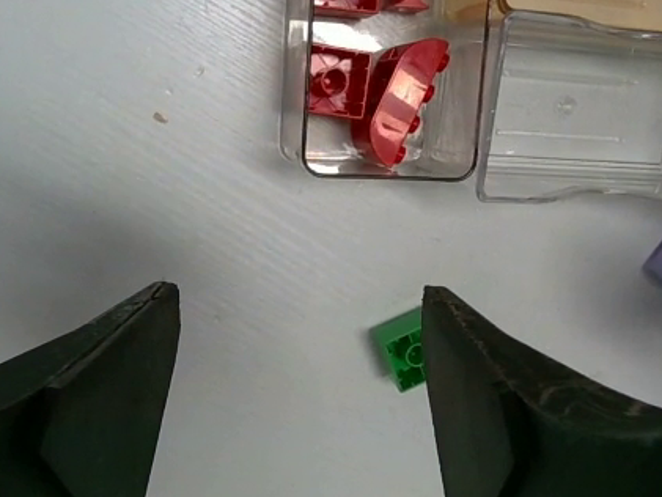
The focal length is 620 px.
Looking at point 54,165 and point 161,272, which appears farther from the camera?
point 161,272

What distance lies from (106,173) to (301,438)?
17.8cm

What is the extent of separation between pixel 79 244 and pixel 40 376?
8.85 inches

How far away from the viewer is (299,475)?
0.354 metres

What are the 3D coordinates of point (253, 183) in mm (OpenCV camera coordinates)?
(-39, -33, 310)

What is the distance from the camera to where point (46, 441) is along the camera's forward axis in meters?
0.080

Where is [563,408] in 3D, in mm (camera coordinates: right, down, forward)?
(29, 20, 77)

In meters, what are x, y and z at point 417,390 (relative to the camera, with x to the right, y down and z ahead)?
(0.050, 0.082, 0.359)

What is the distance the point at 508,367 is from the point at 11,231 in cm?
26.5

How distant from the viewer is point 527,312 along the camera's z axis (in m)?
0.365

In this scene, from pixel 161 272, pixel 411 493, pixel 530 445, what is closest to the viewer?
pixel 530 445

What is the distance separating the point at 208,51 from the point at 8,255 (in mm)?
136

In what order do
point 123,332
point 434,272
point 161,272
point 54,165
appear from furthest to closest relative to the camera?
point 434,272 > point 161,272 > point 54,165 > point 123,332

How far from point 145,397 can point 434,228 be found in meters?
0.239

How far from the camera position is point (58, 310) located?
302 millimetres

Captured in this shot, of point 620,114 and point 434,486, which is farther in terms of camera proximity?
point 434,486

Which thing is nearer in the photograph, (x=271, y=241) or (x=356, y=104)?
(x=356, y=104)

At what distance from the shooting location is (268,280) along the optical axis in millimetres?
323

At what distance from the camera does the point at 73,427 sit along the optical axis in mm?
89

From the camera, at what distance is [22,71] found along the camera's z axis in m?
0.273

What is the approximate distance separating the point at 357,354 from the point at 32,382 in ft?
0.883

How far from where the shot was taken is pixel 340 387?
0.347 metres

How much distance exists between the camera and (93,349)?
0.325 feet
